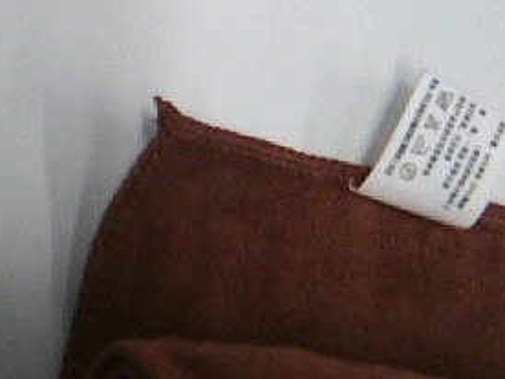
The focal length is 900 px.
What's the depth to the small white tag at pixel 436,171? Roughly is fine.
0.19 meters
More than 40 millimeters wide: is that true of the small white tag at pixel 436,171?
no
